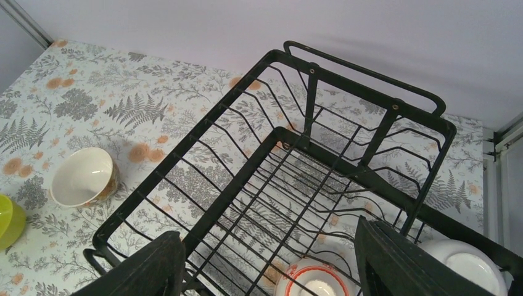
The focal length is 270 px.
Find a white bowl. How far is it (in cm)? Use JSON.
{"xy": [86, 179], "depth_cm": 51.7}
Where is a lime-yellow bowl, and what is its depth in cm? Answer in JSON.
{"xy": [16, 215], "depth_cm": 47.1}
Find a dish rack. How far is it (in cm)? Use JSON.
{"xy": [295, 176], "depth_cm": 48.9}
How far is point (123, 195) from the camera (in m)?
0.510
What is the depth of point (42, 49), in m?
0.796
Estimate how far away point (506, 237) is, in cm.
41.9
